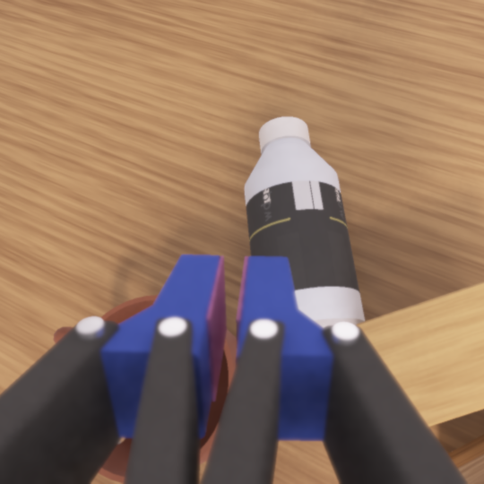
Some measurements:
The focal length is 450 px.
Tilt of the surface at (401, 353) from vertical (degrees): 90
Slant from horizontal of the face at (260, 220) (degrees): 39
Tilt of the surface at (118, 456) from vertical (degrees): 2
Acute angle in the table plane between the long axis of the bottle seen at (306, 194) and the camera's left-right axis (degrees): 85
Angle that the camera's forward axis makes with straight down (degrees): 24
